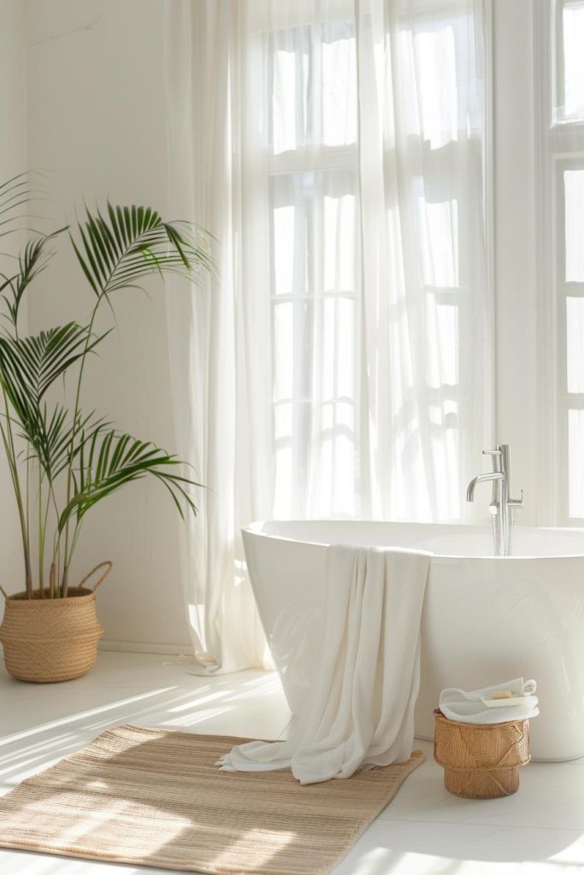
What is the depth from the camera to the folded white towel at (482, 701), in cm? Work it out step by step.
Opposite edges: (438, 710), (538, 697)
Physical size across the view ≈ 26.2 cm
Size in pixels = √((538 − 438)² + (710 − 697)²) = 101 px
Focal length ≈ 990 px
Depth = focal length × physical size ÷ size in pixels = 990 × 26.2 ÷ 101 = 256.8 cm
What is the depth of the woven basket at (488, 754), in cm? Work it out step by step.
Opposite edges: (433, 754), (529, 754)
Physical size across the view ≈ 24.4 cm
Size in pixels = 529 − 433 = 96 px
Depth = focal length × physical size ÷ size in pixels = 990 × 24.4 ÷ 96 = 251.6 cm
